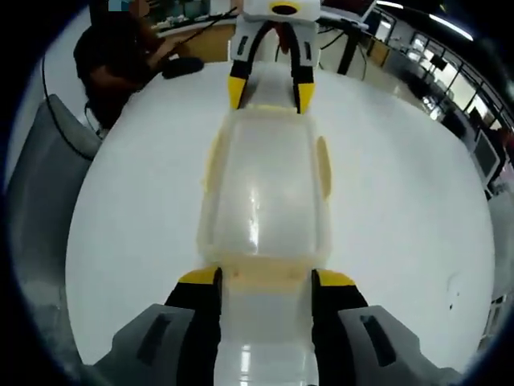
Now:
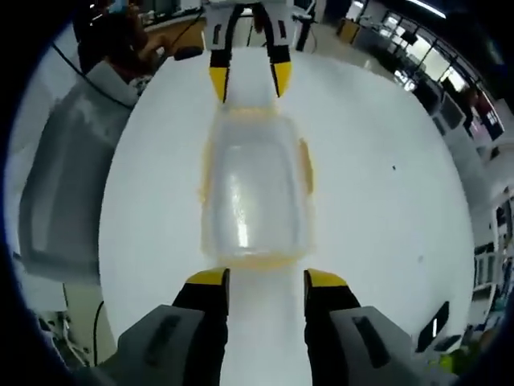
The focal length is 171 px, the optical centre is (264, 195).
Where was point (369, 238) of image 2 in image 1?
out of view
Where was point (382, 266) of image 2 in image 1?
out of view
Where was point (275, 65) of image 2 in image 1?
moved
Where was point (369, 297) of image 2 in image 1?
out of view
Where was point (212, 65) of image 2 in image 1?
moved
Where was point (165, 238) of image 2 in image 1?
out of view
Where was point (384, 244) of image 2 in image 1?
out of view
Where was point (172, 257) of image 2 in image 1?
out of view
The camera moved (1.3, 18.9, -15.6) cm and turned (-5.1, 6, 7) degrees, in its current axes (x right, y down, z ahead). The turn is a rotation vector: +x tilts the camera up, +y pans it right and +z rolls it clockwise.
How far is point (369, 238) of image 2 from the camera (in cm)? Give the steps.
In image 1: out of view, so can't triangulate
Estimated depth ≈ 23.2 cm
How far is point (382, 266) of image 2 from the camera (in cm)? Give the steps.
In image 1: out of view, so can't triangulate
Estimated depth ≈ 21.6 cm
